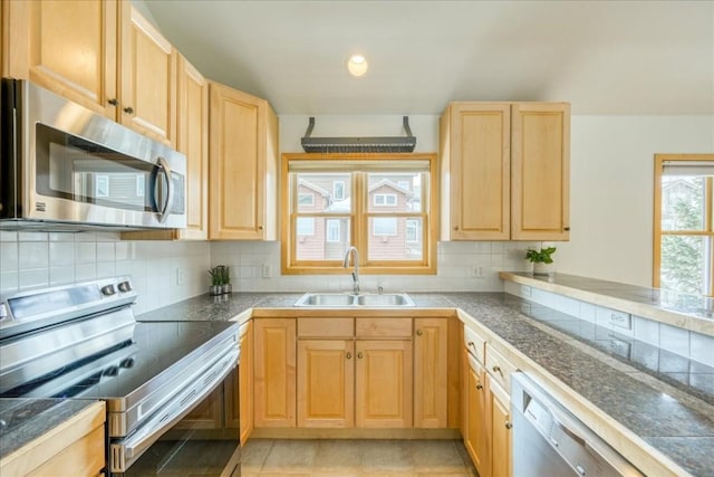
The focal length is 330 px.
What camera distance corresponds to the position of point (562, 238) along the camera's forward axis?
7.86ft

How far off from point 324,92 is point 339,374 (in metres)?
2.09

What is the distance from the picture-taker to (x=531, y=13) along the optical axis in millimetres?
2049

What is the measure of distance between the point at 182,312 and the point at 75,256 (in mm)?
641

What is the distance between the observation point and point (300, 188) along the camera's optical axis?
2.88 metres

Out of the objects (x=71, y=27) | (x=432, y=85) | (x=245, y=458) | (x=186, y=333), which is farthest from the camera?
(x=432, y=85)

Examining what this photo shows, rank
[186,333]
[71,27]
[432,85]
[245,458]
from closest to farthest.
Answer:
[71,27] < [186,333] < [245,458] < [432,85]

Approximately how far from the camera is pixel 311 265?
2846 millimetres

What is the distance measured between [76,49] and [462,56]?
2182mm

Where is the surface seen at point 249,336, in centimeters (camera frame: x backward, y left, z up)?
(-208, 68, -62)

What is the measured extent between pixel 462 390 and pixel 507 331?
72cm

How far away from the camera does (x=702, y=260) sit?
288 cm

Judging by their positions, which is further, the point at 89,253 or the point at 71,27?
the point at 89,253

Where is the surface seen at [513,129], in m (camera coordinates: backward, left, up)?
(-2.39, -1.14, 0.80)

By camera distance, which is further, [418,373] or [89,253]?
[418,373]

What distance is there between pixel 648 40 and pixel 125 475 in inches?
137

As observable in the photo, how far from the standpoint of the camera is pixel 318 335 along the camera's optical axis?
2.14 metres

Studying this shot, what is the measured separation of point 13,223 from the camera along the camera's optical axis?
1.04m

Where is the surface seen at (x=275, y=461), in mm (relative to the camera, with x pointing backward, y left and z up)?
(-2004, 502, -1366)

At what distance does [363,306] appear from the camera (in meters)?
2.18

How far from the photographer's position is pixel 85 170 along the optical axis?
1036 millimetres

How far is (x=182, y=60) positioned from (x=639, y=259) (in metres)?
3.70

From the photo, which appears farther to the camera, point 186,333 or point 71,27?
point 186,333
